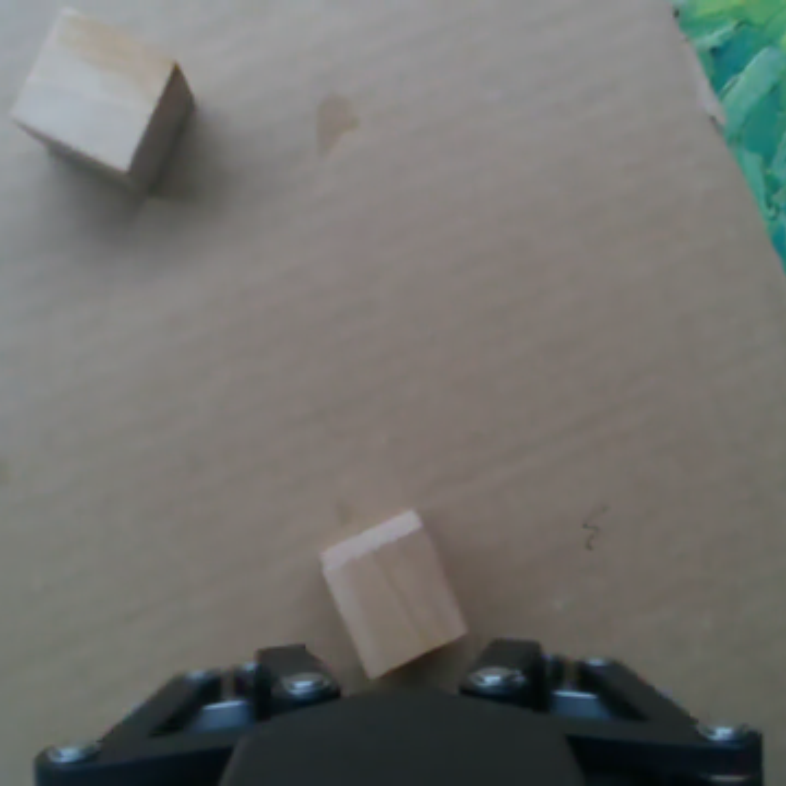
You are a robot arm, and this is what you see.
Taking depth into account, the wooden block at [394, 597] and the cardboard at [84, 394] are 4 inches apart.
The wooden block at [394, 597] measures 1 inch across.
